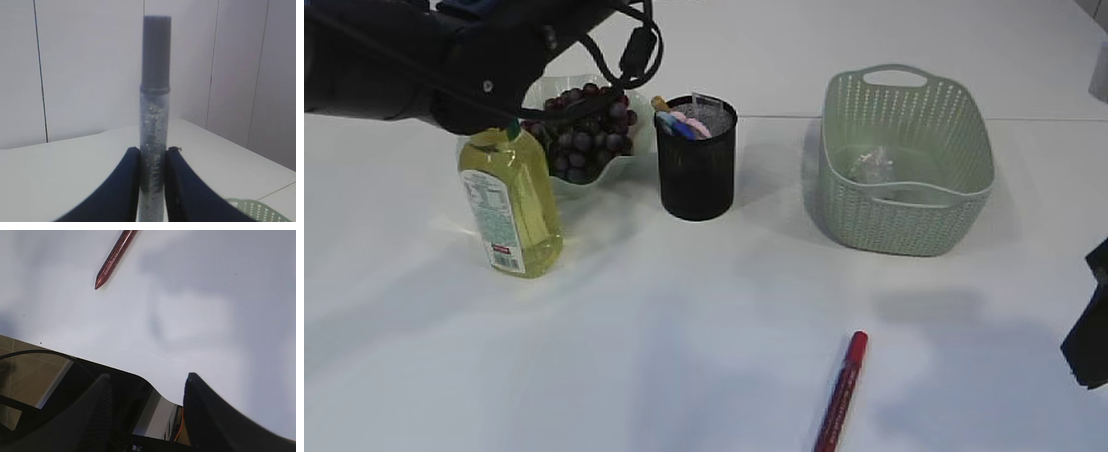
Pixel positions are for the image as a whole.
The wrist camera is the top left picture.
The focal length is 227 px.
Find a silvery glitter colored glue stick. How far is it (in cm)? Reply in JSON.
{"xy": [155, 92], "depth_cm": 9.6}
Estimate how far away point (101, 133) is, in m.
0.93
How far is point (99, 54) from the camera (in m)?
0.88
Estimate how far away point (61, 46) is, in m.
0.81
